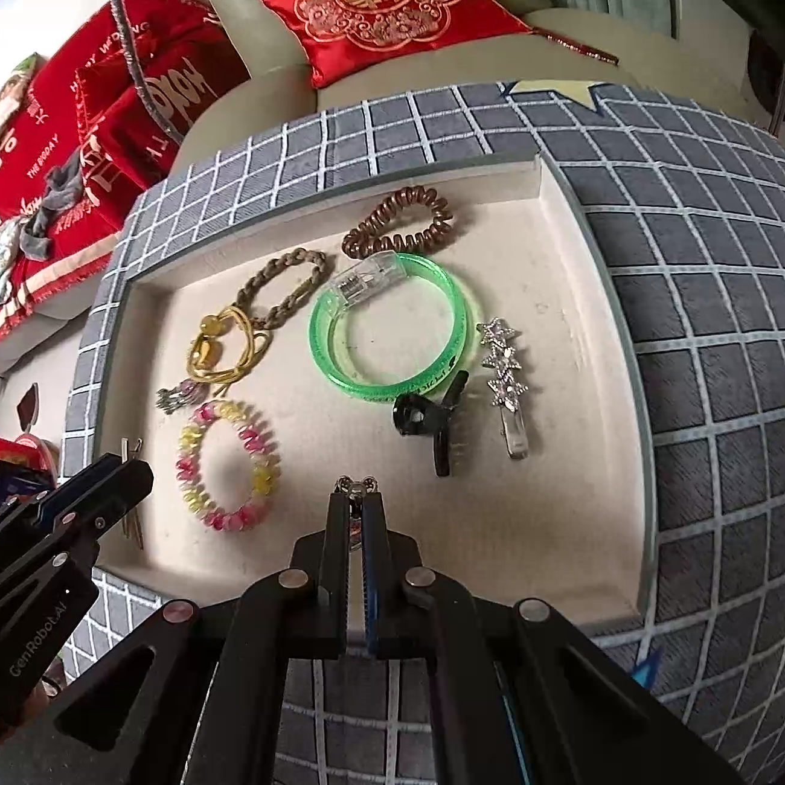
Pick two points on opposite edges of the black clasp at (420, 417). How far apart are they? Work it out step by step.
Real span: about 2.4 cm
Opposite edges: (392, 412), (449, 422)
Span in the image = sqrt((449 - 392)^2 + (422 - 412)^2) = 58 px
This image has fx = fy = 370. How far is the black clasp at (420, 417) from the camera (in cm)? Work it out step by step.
Depth = focal length * real span / span in the image = 370 * 2.4 / 58 = 15.3 cm
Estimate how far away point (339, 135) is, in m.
0.24
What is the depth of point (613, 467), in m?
0.13
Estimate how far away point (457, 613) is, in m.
0.06
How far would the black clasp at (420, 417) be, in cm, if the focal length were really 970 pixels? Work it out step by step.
Depth = focal length * real span / span in the image = 970 * 2.4 / 58 = 40.1 cm
